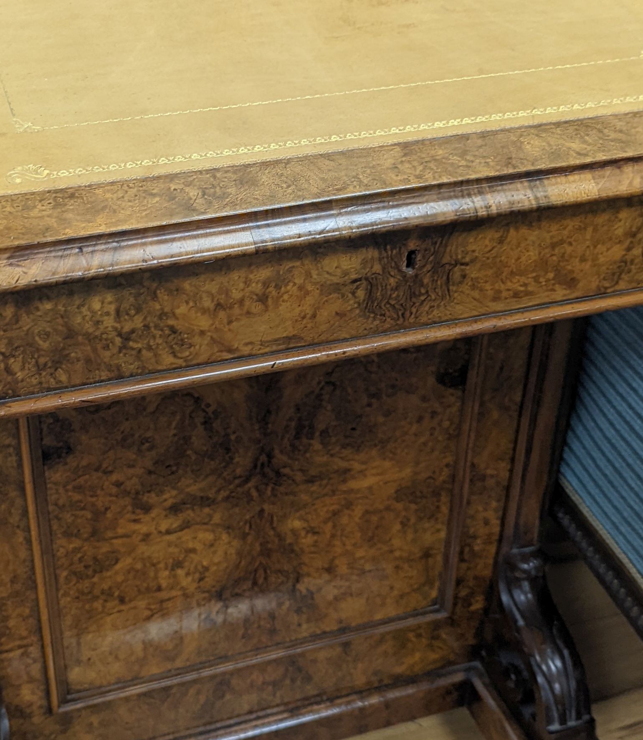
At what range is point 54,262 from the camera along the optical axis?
86 cm

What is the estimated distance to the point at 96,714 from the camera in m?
1.56

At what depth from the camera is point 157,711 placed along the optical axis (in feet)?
5.26

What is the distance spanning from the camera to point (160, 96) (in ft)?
3.30

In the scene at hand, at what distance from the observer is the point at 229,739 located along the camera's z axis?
1.67m

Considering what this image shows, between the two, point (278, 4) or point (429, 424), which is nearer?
point (278, 4)

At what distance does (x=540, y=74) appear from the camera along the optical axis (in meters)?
1.06

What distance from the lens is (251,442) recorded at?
1.43m

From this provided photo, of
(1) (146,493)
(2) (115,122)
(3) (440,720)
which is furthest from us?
(3) (440,720)

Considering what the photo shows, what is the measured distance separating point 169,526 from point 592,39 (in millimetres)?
698

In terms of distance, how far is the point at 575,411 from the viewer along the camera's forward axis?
61.7 inches

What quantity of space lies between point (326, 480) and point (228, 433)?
152 millimetres

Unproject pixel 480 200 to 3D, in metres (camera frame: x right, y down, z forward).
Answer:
(0.12, -0.12, 0.94)

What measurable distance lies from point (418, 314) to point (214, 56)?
27 cm

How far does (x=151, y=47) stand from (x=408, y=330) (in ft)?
1.04

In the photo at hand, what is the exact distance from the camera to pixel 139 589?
148 cm

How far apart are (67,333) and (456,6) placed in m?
0.48

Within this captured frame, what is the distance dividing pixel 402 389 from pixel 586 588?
692 mm

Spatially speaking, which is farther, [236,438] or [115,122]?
[236,438]

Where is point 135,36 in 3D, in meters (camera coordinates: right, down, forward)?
(-0.16, -0.28, 1.07)

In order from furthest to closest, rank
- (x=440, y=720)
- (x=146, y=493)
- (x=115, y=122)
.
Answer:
(x=440, y=720) > (x=146, y=493) > (x=115, y=122)

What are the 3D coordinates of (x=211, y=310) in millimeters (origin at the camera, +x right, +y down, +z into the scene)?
(-80, -43, 933)

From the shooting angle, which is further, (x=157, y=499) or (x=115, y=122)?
(x=157, y=499)
